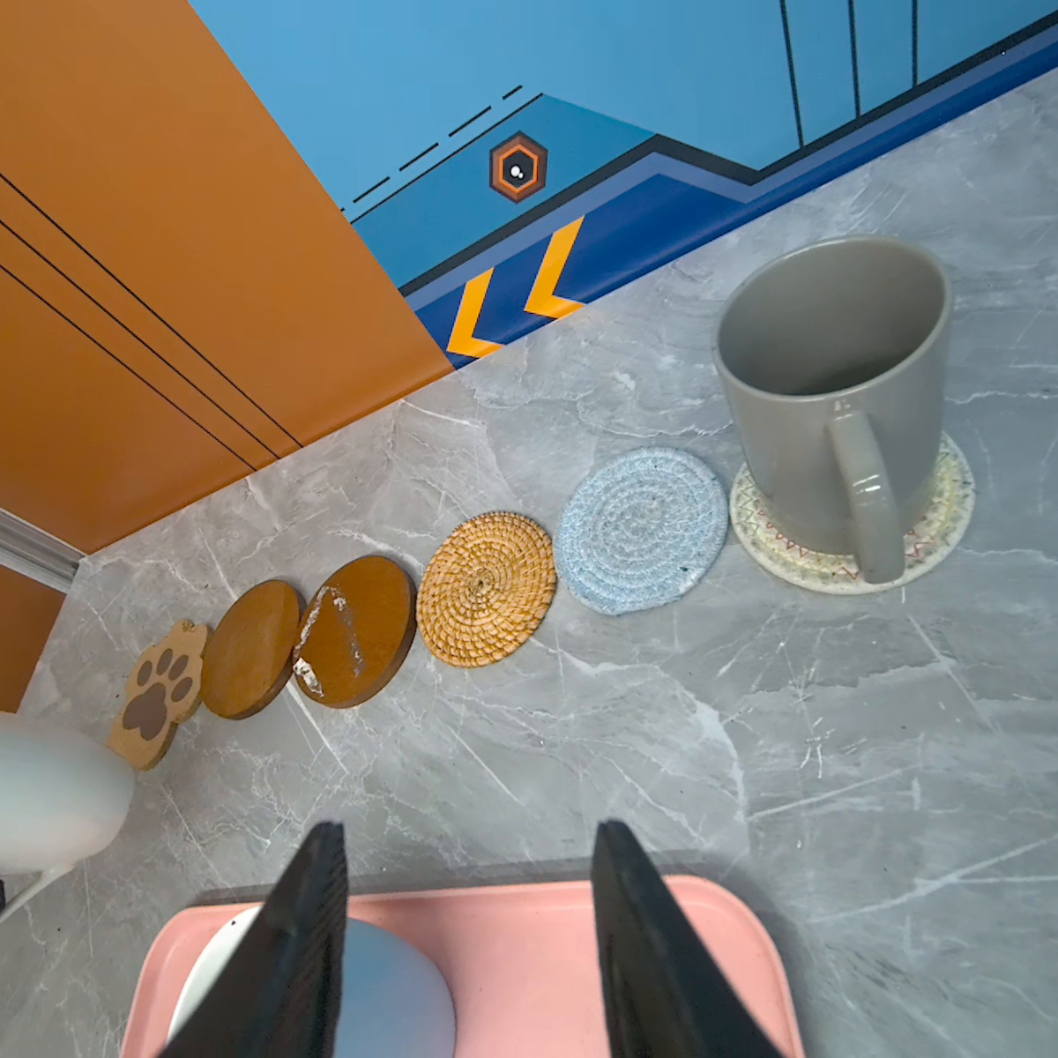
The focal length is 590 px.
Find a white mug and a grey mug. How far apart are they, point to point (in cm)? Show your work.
White mug: pixel (13, 795), depth ≈ 31.8 cm
Grey mug: pixel (836, 324), depth ≈ 25.8 cm
Difference in the image plane ≈ 45.9 cm
Depth difference = 31.8 − 25.8 = 6.0 cm
Distance = √(difference in the image plane² + depth difference²) = √(45.9² + 6.0²) = 46.3 cm
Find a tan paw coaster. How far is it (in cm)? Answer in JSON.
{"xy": [166, 677], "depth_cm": 53.7}
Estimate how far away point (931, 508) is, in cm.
28.2
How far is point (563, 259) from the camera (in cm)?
50.3
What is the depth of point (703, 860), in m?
0.263
